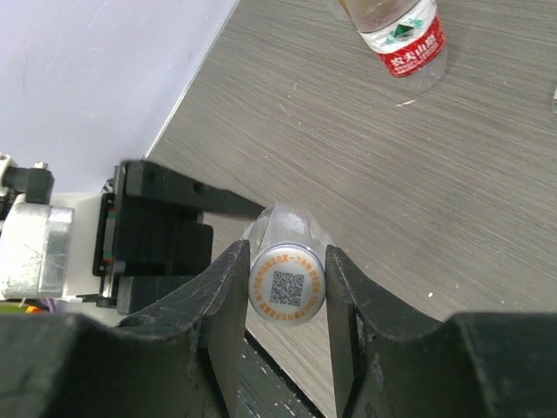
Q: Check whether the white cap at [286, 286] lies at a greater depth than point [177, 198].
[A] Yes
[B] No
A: [B]
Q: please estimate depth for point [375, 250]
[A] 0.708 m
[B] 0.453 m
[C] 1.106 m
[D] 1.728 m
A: [B]
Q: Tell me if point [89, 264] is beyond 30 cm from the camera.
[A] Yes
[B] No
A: [B]
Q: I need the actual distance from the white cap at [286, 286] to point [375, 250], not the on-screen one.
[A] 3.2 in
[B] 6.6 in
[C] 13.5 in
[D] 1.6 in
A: [C]
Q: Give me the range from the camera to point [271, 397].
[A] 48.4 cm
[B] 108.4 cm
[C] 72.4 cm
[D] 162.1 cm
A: [A]
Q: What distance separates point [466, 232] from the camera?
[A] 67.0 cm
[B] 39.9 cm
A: [B]
